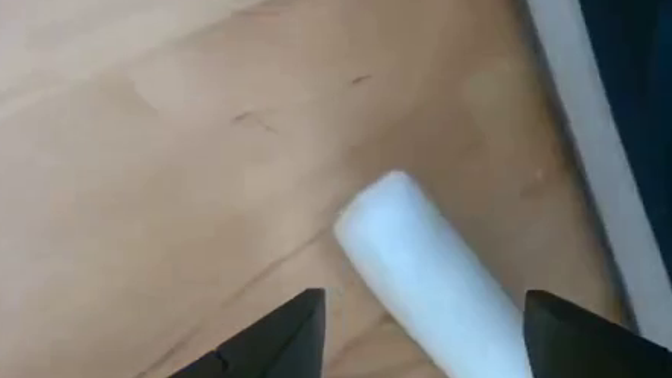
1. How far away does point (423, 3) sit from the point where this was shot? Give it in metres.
0.156 m
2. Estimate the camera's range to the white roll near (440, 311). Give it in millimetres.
126 mm
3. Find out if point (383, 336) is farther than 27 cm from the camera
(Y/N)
N
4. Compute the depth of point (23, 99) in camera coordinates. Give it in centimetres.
12.2 cm
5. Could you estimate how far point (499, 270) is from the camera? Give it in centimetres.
15.4 cm
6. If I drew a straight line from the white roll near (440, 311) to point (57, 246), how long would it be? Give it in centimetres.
9.4 cm
